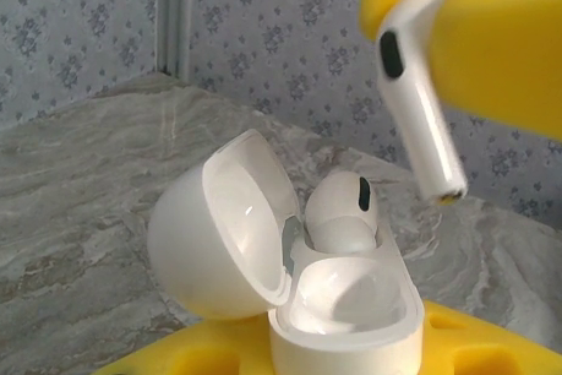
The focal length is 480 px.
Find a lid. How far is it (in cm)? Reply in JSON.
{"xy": [218, 219], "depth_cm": 5.7}
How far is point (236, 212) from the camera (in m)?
0.068
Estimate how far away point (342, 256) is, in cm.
7.9
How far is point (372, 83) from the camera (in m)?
0.750
